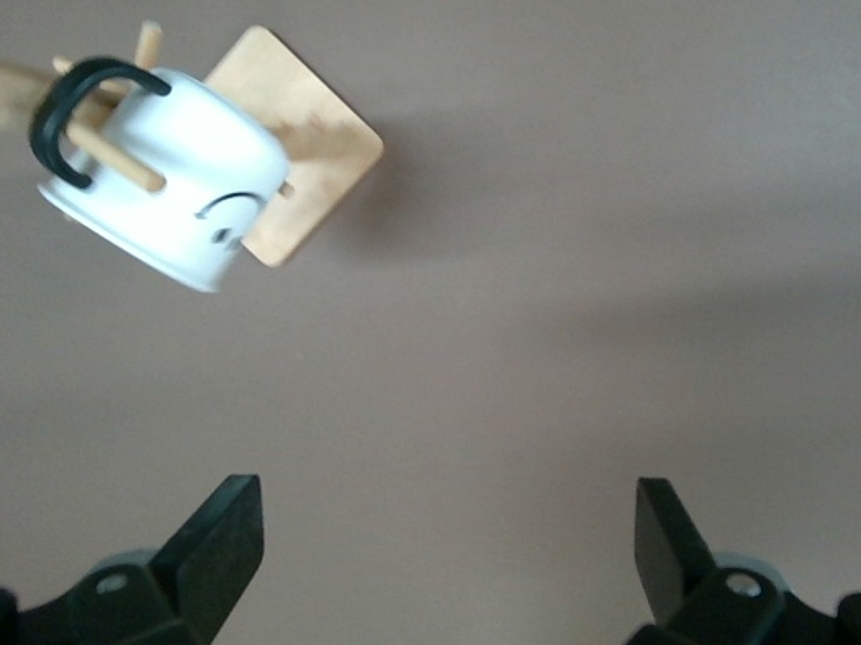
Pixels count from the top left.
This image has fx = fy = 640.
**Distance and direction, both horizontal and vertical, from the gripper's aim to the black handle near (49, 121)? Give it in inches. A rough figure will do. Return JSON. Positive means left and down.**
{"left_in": 7, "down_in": -5}

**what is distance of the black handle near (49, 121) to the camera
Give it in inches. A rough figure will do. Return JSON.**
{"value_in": 11}

